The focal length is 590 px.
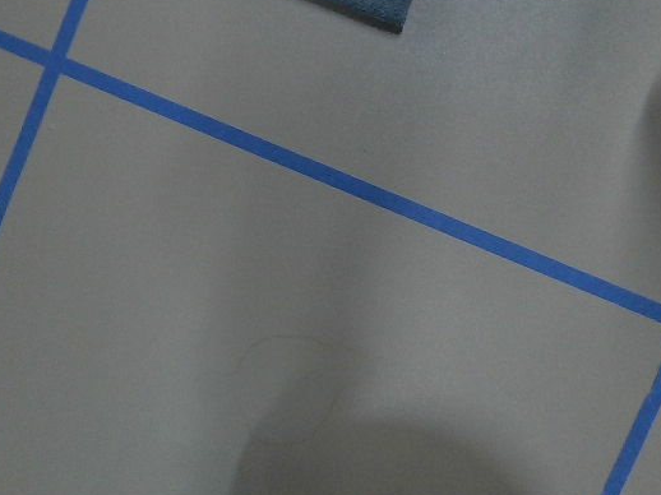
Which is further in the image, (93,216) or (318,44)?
(93,216)

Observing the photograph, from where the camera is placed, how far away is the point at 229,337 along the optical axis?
1.162 ft

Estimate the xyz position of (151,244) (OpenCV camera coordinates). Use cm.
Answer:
(-10.6, -0.2, 35.5)

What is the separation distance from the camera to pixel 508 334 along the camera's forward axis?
335 millimetres

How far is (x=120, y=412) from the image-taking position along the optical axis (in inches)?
14.38

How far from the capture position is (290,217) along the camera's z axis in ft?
1.13

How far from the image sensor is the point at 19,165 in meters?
0.36

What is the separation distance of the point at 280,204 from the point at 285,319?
6.7cm

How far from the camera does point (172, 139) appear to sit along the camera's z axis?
34.8cm

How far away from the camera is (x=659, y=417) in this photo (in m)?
0.33

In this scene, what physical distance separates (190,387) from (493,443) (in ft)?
0.59

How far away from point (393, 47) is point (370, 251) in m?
0.12

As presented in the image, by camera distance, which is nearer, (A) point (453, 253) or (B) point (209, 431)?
(A) point (453, 253)

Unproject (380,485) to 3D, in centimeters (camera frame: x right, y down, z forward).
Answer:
(3.0, 13.9, 35.1)

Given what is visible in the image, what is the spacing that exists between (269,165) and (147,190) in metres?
0.07

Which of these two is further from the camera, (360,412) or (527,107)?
(360,412)

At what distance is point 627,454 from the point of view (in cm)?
33.3

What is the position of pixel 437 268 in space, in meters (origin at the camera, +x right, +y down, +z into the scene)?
(0.061, 0.012, 0.337)

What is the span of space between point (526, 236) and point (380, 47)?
13.5 centimetres

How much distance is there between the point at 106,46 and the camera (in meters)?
0.35

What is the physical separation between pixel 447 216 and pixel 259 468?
0.611 ft
